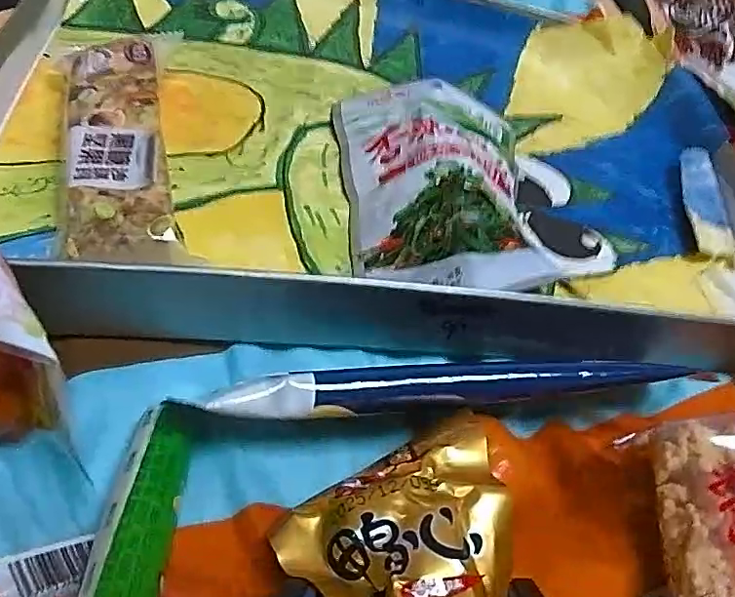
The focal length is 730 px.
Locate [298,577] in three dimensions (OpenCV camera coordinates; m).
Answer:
(-0.015, 0.057, 0.141)

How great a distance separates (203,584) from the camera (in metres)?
0.16

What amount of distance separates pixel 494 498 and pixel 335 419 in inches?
2.59

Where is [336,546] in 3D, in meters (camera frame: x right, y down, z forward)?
(-0.007, 0.052, 0.147)

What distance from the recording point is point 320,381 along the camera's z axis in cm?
18.9

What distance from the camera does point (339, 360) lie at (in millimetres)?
226

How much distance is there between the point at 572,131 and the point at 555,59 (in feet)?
0.21

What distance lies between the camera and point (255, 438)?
200 millimetres

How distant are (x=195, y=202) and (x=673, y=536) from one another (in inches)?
7.94

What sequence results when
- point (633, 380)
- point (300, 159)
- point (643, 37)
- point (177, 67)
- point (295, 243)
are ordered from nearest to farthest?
point (633, 380), point (295, 243), point (300, 159), point (177, 67), point (643, 37)

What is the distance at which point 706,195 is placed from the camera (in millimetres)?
333

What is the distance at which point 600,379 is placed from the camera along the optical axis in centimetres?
22.1

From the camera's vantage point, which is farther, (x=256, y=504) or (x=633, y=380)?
(x=633, y=380)

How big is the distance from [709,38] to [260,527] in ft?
1.62

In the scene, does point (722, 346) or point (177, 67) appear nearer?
point (722, 346)

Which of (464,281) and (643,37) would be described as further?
(643,37)

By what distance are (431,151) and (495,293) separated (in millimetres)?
78

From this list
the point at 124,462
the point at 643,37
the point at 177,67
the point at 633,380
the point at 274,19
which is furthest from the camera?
the point at 643,37

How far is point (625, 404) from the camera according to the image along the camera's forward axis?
242 millimetres

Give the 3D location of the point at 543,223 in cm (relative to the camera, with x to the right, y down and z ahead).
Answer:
(7.5, -3.3, 30.4)

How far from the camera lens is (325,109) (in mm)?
330

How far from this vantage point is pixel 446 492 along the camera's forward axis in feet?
0.51

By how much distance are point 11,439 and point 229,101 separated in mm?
192
